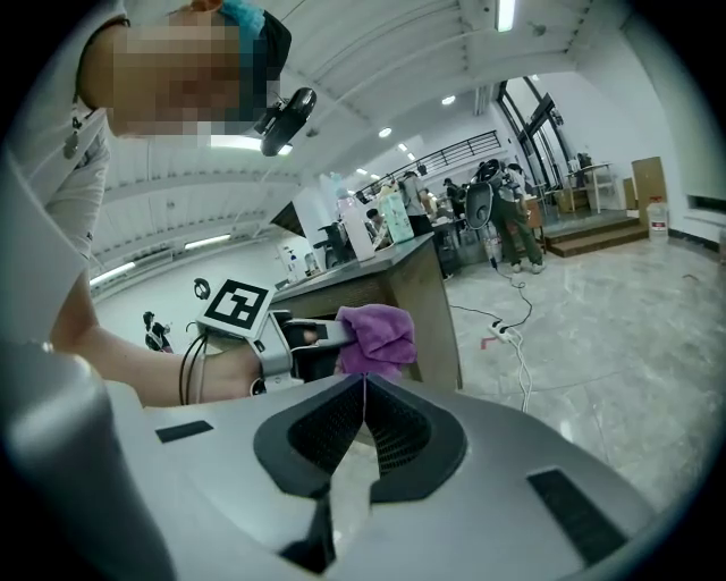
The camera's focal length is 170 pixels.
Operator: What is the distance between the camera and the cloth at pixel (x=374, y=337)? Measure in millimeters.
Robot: 198
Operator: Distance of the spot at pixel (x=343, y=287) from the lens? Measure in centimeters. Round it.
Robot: 27
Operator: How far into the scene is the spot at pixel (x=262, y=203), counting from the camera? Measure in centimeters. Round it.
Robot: 366
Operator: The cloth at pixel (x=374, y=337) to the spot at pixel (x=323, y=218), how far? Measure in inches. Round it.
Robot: 139
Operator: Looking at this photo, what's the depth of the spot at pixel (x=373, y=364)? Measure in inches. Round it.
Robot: 8
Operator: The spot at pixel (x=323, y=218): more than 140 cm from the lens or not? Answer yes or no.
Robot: yes
